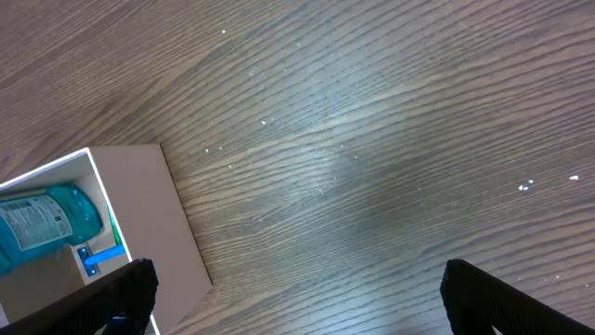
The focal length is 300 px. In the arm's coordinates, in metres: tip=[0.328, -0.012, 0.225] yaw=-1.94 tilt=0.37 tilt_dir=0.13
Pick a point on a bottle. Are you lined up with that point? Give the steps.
Bottle: at (50, 219)
Going straight down, the gripper lands at: (335, 175)
Gap right in the image ≈ -0.313 m
Gap up in the image ≈ -0.053 m
Image right, in the arm's axes = (cos(yaw), sin(yaw)) = (cos(-1.94), sin(-1.94)) = (-0.361, -0.933)
Image up, in the arm's axes = (-sin(yaw), cos(yaw)) = (0.933, -0.361)
Move = gap right · image right + gap up · image up = -0.313 · (-0.361, -0.933) + (-0.053) · (0.933, -0.361) = (0.064, 0.311) m
New position = tip + move = (0.328, -0.012) + (0.064, 0.311) = (0.392, 0.299) m
Distance to move = √(0.064² + 0.311²) = 0.318 m
Lined up (within 0.02 m)? 0.318 ≥ 0.02, so no
